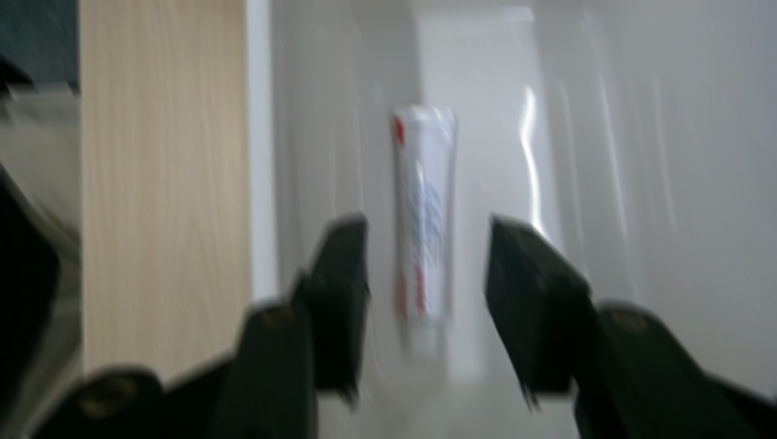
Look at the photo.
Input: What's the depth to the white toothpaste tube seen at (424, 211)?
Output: Approx. 221mm.
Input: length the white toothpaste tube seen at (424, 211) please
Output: Approx. 140mm.
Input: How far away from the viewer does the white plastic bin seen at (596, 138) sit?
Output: Approx. 238mm.
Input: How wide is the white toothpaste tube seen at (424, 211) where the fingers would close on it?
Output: Approx. 24mm.
